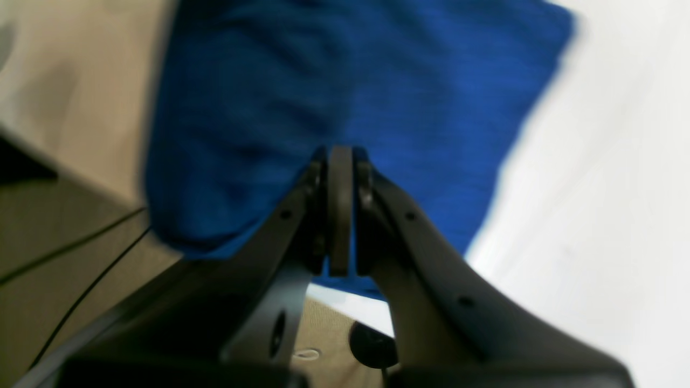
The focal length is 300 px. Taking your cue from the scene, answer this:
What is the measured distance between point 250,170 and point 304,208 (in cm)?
10.5

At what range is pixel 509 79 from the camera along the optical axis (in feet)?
0.62

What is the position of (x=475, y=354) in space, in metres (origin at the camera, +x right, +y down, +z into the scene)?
(0.021, 0.026, 0.048)

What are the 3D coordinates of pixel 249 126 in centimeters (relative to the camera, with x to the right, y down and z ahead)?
(-5.8, -4.1, 17.8)

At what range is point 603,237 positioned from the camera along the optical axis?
217 mm

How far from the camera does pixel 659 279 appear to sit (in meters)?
0.23

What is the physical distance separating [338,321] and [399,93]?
987 mm

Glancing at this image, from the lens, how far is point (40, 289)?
3.288ft

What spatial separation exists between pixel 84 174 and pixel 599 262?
1.245 ft

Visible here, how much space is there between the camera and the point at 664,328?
0.23 meters

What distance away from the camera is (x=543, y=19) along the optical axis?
0.597 feet

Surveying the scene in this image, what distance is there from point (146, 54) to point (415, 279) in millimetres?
217

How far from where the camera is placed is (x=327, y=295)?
0.22m

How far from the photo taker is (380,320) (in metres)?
0.23

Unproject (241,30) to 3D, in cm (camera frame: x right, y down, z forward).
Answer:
(-6.2, -9.8, 17.7)

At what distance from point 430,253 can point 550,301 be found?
0.728ft

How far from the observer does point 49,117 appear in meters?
0.20

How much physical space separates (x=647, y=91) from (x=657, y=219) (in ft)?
0.31
